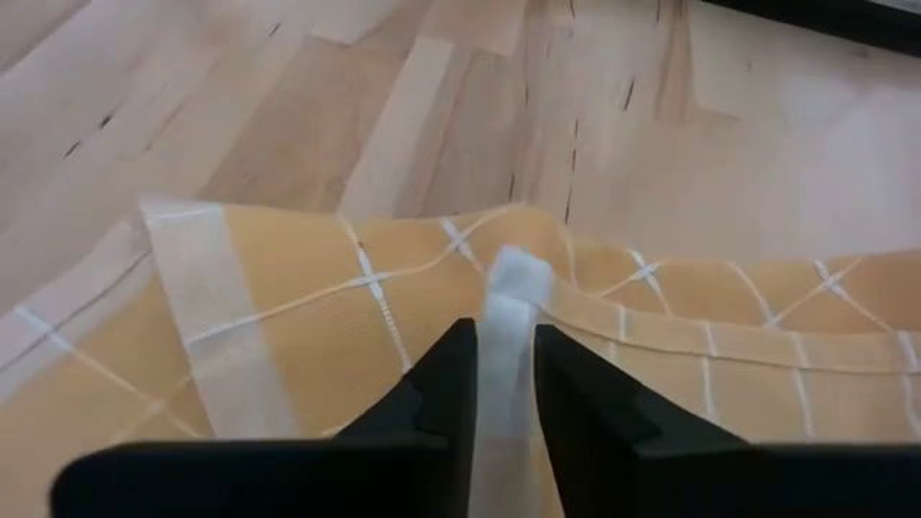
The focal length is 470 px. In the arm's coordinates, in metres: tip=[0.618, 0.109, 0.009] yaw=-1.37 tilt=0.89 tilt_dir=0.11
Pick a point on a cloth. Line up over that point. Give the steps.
Cloth: at (241, 318)
Spot straight below the gripper: (489, 372)
Offset right in the picture ≈ -0.069 m
Offset up in the picture ≈ 0.009 m
Picture right, in the arm's axes = (cos(yaw), sin(yaw)) = (cos(-1.37), sin(-1.37)) = (0.199, -0.980)
Picture up, in the arm's axes = (-sin(yaw), cos(yaw)) = (0.980, 0.199)
Move = offset right · picture right + offset up · picture up = -0.069 · (0.199, -0.980) + 0.009 · (0.980, 0.199) = (-0.005, 0.069) m
Target = tip + move = (0.618, 0.109) + (-0.005, 0.069) = (0.613, 0.178) m
Length of the move = √((-0.005)² + 0.069²) = 0.069 m
Lined up before the move (within 0.02 m)? 0.069 ≥ 0.02, so no
